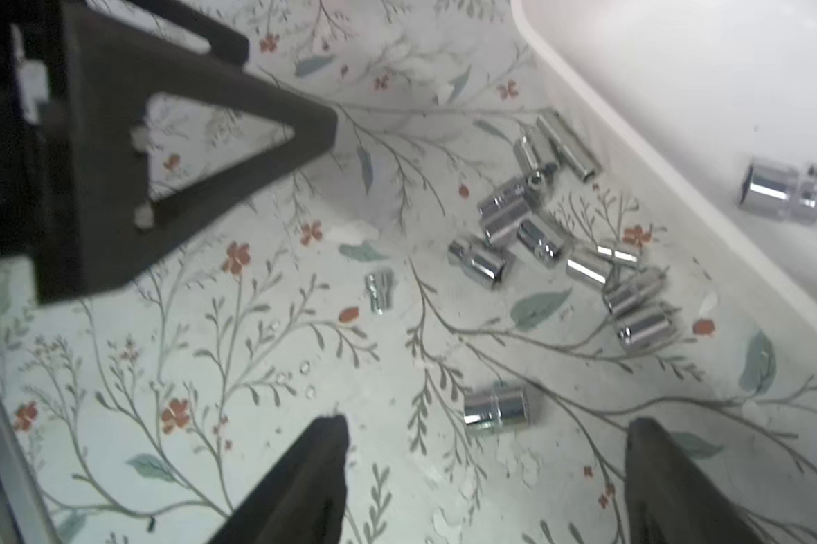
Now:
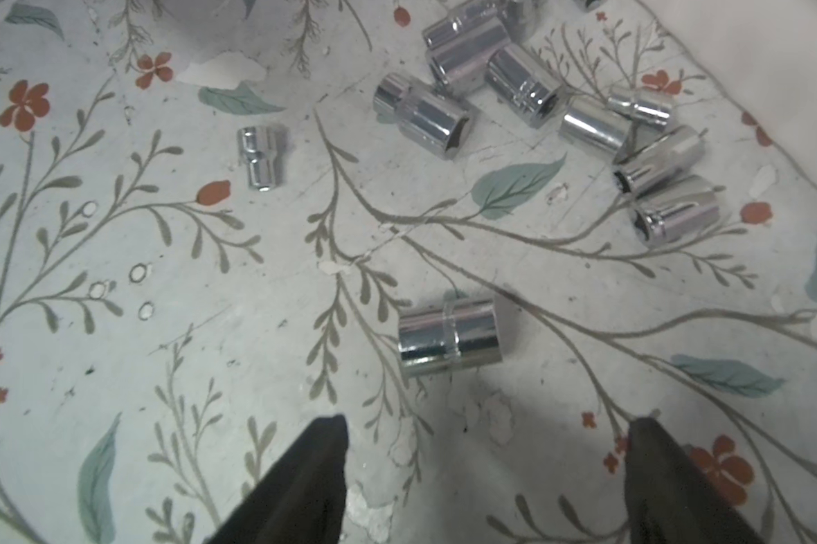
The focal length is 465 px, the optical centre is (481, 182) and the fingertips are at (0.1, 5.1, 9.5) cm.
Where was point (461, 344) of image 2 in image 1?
[502, 416]
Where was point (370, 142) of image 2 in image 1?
[444, 279]
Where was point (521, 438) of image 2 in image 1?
[544, 482]
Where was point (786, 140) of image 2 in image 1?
[717, 278]
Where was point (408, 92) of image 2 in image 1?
[468, 248]
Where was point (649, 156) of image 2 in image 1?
[625, 289]
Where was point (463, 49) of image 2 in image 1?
[501, 220]
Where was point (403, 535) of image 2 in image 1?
out of view
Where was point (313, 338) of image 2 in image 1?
[411, 412]
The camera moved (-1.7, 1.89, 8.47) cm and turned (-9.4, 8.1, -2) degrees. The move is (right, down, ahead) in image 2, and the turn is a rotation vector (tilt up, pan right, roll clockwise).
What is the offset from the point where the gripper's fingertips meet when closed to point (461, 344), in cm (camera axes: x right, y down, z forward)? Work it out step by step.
In image 1: (502, 416)
Lens distortion: small
With the camera's turn undone = (502, 416) rotated by (9.4, -8.1, 2) degrees = (430, 327)
Shift in x = 430 - 461 = -31 px
Pixels from centre = 430 - 481 = -51 px
Depth = (focal length * move right - pixels from centre * move ahead) / shift = (465 * (-1.7) - (-51) * 8.47) / (-31) = (-790.5 - (-431.97)) / (-31) = -358.53 / (-31) = 11.6 cm
Right of the camera: about -0.5 cm
Down from the camera: about 3.7 cm
From the fingertips = (right, down, depth) - fingertips = (-0.5, 3.7, 11.6) - (0.1, 5.1, 9.5) = (-0.6, -1.4, 2.1) cm
Between the fingers? no
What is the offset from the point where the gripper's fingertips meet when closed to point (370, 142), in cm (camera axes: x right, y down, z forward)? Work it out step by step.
In image 1: (444, 279)
Lens distortion: small, but non-square pixels can throw off triangulation
Depth by eye: about 15.7 cm
Right of the camera: about -3.8 cm
Down from the camera: about -1.2 cm
From the fingertips = (right, down, depth) - fingertips = (-3.8, -1.2, 15.7) - (0.1, 5.1, 9.5) = (-3.9, -6.3, 6.2) cm
Between the fingers? no
